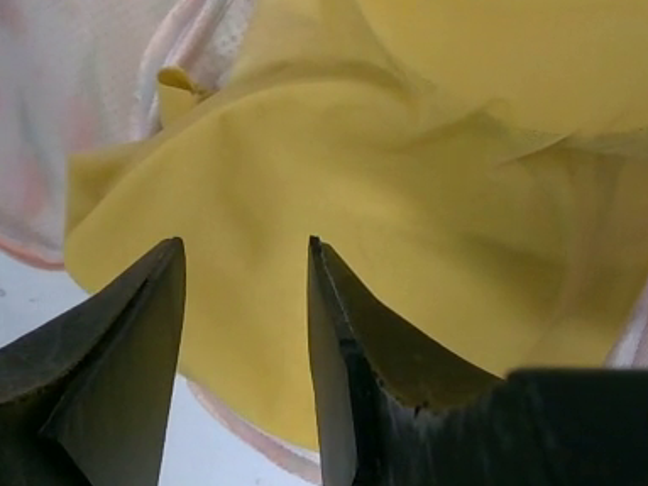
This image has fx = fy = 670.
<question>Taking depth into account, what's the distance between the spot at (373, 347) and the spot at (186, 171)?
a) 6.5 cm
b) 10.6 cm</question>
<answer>b</answer>
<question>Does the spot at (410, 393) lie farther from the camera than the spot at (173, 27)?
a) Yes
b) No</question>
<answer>b</answer>
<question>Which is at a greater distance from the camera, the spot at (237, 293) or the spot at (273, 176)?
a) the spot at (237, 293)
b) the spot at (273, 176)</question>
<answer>a</answer>
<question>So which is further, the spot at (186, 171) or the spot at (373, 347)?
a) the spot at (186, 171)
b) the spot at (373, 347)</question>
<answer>a</answer>
